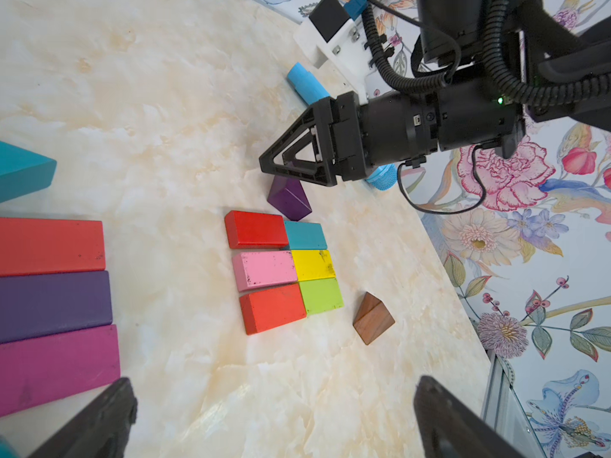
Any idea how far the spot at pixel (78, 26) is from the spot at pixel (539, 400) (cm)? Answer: Approx. 88.6 cm.
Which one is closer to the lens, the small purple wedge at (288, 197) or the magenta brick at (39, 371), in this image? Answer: The magenta brick.
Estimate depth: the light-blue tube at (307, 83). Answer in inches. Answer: Approx. 17.0 in.
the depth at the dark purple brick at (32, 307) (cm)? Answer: Approx. 13.0 cm.
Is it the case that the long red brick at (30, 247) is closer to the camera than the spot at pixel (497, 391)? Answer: Yes.
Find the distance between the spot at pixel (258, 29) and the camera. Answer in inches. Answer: Approx. 17.1 in.
